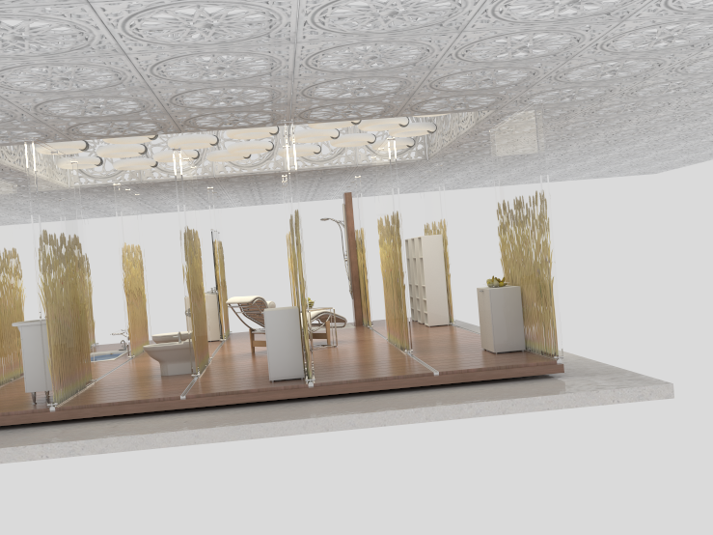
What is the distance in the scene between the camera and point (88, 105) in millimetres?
7858

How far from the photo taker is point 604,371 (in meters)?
8.76

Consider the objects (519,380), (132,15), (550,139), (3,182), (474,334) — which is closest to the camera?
(132,15)

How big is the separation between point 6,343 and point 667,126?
986 centimetres

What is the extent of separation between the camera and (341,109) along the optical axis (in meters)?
9.17

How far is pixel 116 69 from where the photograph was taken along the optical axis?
21.5 feet

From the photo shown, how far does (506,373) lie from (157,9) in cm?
502

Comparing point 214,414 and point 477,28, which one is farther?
point 214,414

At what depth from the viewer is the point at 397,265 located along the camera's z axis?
10.4 meters

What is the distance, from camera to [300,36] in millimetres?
6097

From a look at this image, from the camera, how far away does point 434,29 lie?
6.27m

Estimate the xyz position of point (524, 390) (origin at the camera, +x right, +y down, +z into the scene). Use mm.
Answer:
(1557, 1143, 7981)

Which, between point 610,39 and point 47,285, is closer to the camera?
point 610,39

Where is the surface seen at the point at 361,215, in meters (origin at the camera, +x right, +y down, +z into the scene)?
(0.08, -0.89, 14.82)

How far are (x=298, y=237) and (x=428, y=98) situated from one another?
2.07m

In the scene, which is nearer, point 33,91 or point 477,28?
point 477,28

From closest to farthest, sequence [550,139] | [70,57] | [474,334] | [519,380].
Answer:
[70,57]
[519,380]
[474,334]
[550,139]

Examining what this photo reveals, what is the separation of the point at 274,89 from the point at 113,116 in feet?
5.80

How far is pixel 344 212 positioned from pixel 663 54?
8230mm

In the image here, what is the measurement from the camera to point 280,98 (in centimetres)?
830

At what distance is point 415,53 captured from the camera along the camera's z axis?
6940 mm

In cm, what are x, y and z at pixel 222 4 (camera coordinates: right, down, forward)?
(-82, -161, 523)

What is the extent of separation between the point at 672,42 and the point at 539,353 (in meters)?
3.40
